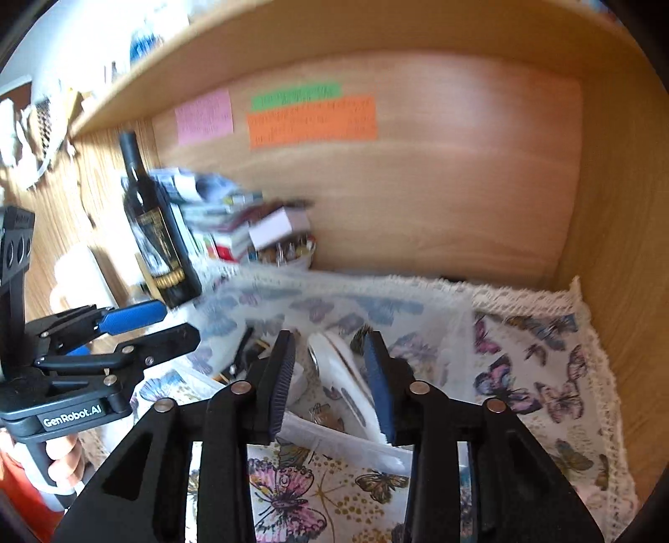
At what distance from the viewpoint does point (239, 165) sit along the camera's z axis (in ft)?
1.318

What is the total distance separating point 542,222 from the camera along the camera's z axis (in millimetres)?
281

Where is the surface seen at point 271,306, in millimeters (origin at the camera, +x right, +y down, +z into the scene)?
(-77, 40, 346)

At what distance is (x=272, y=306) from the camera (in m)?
0.346

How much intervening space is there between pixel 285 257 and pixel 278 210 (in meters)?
0.070

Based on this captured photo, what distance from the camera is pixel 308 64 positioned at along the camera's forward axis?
270mm

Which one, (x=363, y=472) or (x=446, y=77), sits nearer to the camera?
(x=363, y=472)

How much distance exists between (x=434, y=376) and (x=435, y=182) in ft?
0.829

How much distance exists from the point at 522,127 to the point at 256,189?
0.431 meters

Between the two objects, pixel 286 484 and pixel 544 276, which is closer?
pixel 286 484

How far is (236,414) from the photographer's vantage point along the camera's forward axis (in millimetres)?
62

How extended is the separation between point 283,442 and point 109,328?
0.168 m

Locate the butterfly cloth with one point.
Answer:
(543, 368)

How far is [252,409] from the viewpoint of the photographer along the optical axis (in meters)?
0.068

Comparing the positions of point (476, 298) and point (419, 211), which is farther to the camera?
point (419, 211)

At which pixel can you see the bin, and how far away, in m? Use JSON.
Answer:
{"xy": [334, 435], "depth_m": 0.130}

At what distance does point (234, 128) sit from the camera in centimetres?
36.3

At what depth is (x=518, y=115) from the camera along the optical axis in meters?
0.219

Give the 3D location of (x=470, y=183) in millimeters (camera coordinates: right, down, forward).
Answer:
(196, -130, 301)
